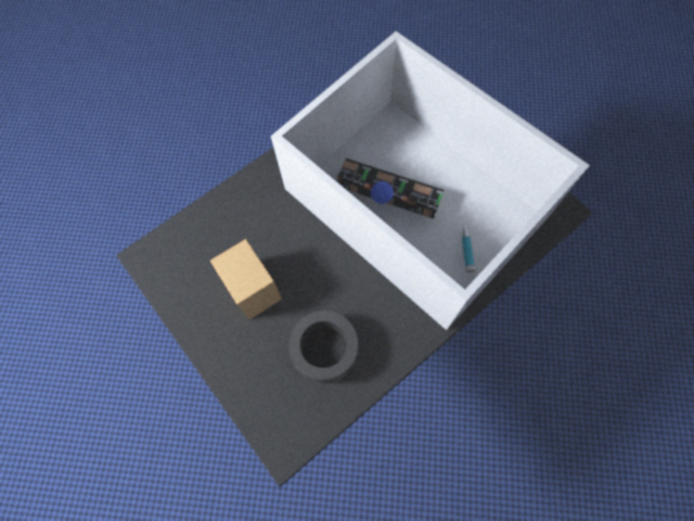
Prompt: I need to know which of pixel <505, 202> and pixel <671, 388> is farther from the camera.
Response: pixel <671, 388>

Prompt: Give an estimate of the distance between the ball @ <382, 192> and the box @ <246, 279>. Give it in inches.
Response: 10.9

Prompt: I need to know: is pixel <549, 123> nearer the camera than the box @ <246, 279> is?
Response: no

